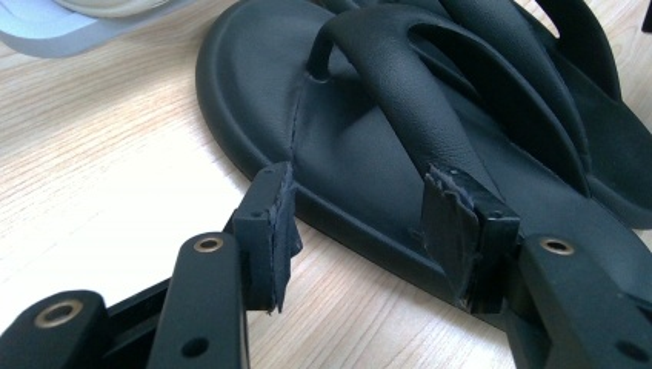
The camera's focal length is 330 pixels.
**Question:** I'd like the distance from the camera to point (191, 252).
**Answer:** 0.069 metres

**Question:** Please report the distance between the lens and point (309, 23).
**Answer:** 0.187 metres

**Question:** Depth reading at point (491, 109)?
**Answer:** 0.193 metres

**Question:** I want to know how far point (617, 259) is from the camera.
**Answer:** 0.174 metres

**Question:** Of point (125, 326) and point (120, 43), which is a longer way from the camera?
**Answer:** point (120, 43)

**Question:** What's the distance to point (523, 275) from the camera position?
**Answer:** 0.069 metres

